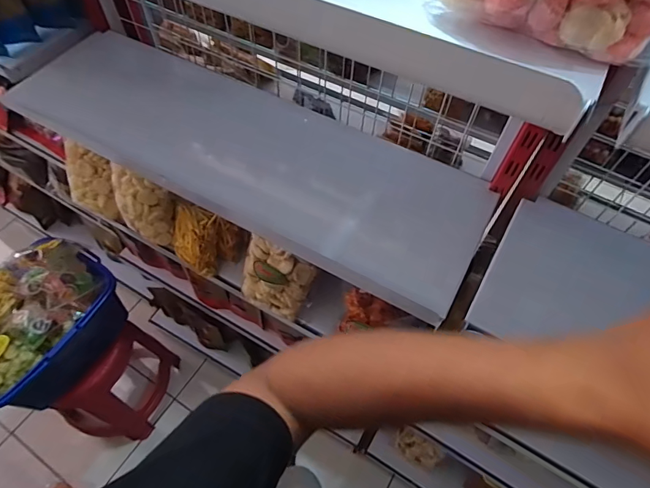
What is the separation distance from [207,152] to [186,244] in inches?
26.29

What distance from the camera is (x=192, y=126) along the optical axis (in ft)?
4.599

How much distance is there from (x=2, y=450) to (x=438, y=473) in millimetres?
1561

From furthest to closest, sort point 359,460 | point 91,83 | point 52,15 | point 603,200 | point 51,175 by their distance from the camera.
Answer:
point 359,460 > point 51,175 > point 91,83 > point 52,15 > point 603,200

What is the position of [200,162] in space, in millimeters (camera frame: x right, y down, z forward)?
(-443, -290, 1495)

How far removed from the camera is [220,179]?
157.0cm

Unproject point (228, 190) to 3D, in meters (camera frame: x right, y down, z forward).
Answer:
(-0.366, -0.201, 1.603)

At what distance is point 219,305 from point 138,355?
2.993ft

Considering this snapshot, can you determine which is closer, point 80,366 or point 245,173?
point 80,366

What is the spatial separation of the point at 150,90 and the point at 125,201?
0.475 meters

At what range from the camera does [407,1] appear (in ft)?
1.073

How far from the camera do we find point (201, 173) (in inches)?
59.94

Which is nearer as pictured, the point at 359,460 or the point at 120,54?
the point at 120,54

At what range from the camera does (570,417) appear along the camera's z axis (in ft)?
0.593

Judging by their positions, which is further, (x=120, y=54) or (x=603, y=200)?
(x=120, y=54)

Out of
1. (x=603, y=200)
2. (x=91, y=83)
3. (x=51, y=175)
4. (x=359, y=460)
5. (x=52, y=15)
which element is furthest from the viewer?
(x=359, y=460)

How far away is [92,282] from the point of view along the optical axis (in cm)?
109.6

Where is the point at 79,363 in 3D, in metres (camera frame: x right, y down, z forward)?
(-0.664, 0.322, 1.138)

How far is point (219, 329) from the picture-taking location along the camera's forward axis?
144.2 cm

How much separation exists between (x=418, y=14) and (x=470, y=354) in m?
0.247

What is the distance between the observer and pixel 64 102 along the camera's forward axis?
102.3 cm

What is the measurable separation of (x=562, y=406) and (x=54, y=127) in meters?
1.229

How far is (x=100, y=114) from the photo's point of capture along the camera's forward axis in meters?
1.152
